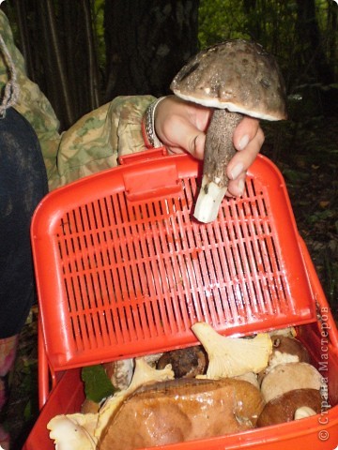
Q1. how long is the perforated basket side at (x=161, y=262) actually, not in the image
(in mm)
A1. Estimated 271 millimeters.

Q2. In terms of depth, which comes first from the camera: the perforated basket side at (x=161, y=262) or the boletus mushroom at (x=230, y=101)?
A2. The boletus mushroom is nearer.

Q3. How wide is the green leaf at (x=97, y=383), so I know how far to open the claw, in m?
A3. Roughly 0.036 meters.

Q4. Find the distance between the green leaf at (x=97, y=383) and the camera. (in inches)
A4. About 29.0 inches.

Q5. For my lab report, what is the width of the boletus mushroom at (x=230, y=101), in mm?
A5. It's about 102 millimeters across.

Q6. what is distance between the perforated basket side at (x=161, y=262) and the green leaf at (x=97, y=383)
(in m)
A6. Approximately 0.143 meters.

